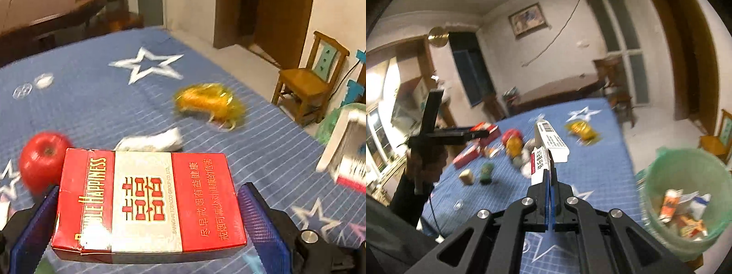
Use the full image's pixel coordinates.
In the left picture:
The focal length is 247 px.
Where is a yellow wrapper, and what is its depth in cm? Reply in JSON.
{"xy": [207, 102], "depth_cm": 36.2}
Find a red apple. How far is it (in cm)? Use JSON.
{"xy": [43, 162], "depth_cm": 24.7}
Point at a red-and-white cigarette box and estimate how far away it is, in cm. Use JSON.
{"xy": [151, 206], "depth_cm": 10.4}
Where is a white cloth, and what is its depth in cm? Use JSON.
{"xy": [151, 142], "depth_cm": 31.8}
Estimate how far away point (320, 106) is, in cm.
125.4
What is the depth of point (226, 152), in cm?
32.5
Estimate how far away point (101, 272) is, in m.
0.210
